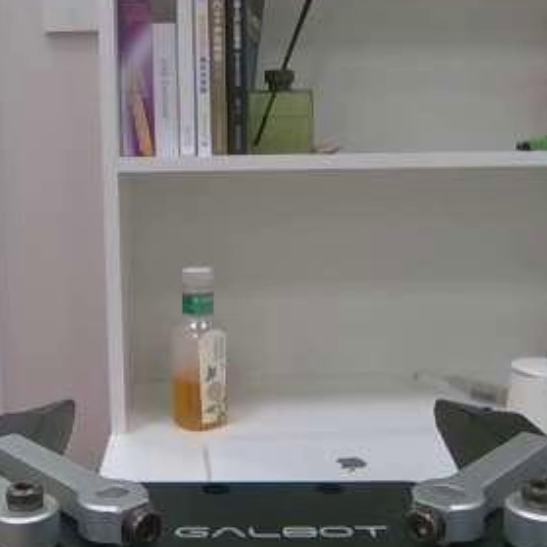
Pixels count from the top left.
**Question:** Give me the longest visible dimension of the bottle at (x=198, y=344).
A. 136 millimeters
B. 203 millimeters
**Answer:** B

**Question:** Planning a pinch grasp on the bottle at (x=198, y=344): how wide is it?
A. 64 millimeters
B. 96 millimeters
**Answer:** A

